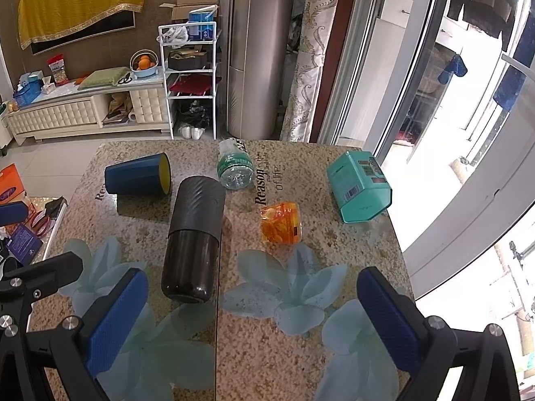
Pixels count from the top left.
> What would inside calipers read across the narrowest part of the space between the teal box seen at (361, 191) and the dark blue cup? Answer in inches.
11.0 in.
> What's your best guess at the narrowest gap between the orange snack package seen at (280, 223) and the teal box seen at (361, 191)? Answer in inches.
3.1 in.
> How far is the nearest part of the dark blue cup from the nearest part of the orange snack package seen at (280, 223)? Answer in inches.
6.4 in.
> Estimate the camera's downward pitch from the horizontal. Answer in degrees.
50 deg.
